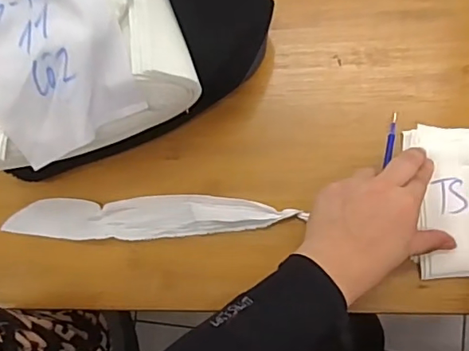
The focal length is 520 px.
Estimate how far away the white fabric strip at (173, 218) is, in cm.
43.2
